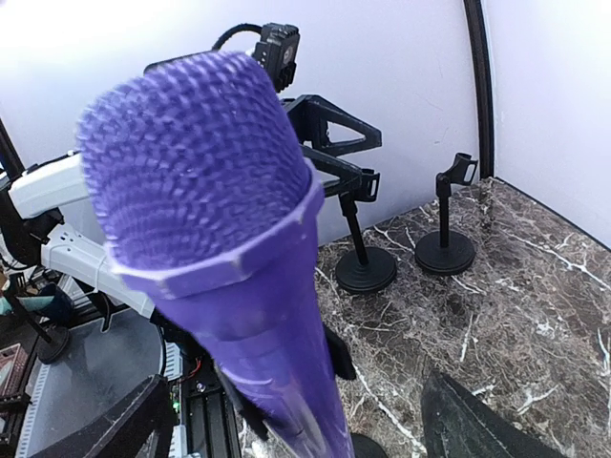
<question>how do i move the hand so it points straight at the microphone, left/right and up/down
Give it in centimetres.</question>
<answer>left 1.6 cm; up 6.8 cm</answer>
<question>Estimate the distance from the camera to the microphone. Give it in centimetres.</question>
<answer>5.7 cm</answer>
